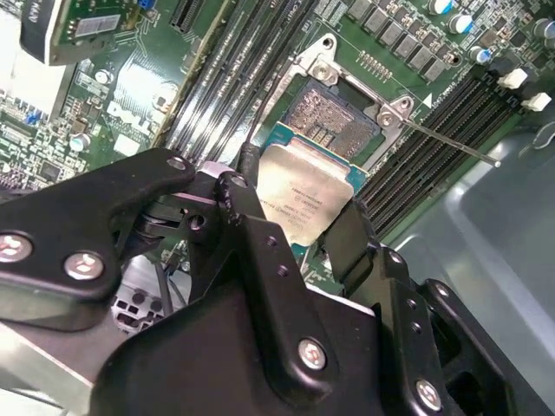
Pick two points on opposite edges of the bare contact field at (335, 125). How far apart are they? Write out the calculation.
Actual size ≈ 5.2 cm
Edge pixels: (295, 98), (367, 147)
Size in pixels = √((367 - 295)² + (147 - 98)²) = 87 px
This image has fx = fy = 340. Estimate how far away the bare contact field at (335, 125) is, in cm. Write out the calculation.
Distance = focal length · actual size / size in pixels = 340 · 5.2 / 87 = 20.3 cm
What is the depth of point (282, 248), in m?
0.09
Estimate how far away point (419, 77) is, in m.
0.19
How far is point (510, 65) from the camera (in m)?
0.17
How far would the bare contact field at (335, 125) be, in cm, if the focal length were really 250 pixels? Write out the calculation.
Distance = focal length · actual size / size in pixels = 250 · 5.2 / 87 = 14.9 cm
